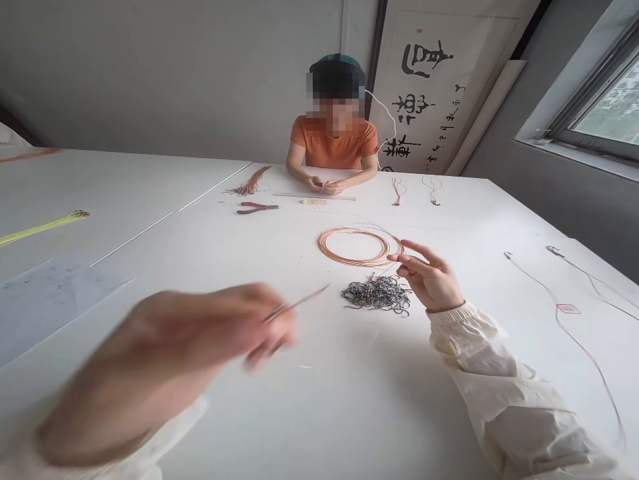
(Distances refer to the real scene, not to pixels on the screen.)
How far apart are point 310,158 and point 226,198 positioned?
1.655 ft

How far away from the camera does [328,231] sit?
0.583 m

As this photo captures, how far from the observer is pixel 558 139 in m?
0.943

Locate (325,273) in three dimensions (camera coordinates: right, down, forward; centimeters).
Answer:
(1.6, 9.8, 47.4)

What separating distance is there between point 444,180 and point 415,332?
949 millimetres

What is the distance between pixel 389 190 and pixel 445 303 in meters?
0.696

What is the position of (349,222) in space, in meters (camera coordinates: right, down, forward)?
(0.093, -0.072, 0.632)

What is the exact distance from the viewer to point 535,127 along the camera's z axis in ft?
3.156

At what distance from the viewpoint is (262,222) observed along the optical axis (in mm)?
647

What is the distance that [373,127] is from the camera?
85.3 cm

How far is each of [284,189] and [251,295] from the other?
0.763m

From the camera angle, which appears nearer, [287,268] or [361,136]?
[287,268]

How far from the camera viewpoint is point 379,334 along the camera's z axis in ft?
1.138

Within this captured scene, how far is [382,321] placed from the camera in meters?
0.367

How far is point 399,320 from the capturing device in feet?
1.207

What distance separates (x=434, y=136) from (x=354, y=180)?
124.1cm

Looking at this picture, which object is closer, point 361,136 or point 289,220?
point 289,220

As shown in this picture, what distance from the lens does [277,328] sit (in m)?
0.099

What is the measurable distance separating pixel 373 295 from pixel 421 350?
5.42 inches

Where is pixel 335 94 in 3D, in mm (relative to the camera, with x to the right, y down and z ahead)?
(58, -653, 709)

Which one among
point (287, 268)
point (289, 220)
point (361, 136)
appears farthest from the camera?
point (361, 136)

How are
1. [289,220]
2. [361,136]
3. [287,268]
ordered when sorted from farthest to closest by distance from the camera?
1. [361,136]
2. [289,220]
3. [287,268]
